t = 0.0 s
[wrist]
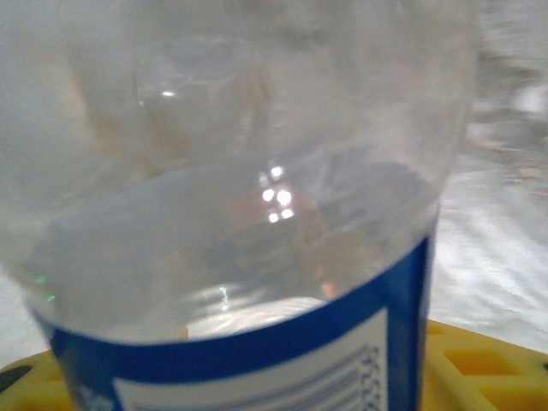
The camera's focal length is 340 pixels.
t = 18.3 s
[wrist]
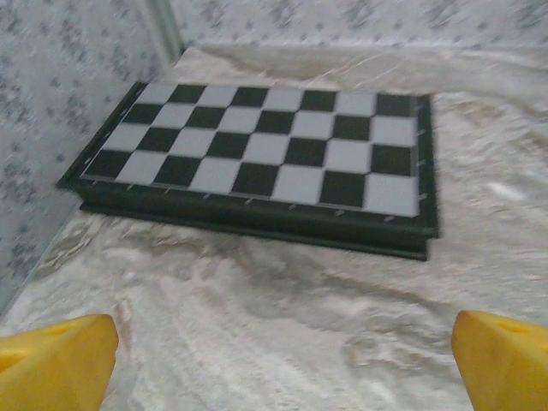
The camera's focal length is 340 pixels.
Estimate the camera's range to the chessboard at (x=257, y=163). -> 32.0 cm
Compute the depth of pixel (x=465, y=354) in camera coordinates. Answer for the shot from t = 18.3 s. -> 8.7 cm
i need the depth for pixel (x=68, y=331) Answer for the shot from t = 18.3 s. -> 7.8 cm
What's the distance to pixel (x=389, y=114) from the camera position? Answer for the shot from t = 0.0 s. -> 15.3 cm
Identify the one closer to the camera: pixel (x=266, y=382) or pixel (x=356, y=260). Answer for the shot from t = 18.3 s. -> pixel (x=266, y=382)
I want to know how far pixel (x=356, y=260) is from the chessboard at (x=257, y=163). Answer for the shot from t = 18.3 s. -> 12.8 cm
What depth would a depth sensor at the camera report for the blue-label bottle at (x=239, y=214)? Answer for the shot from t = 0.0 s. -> 14.8 cm
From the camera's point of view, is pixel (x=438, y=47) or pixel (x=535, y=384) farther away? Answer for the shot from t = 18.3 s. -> pixel (x=438, y=47)
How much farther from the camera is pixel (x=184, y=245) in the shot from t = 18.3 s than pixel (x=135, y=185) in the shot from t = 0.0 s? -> 18.8 cm
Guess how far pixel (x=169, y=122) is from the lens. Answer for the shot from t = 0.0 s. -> 12.9 cm
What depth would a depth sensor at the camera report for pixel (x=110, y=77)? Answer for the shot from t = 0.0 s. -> 12.0 cm
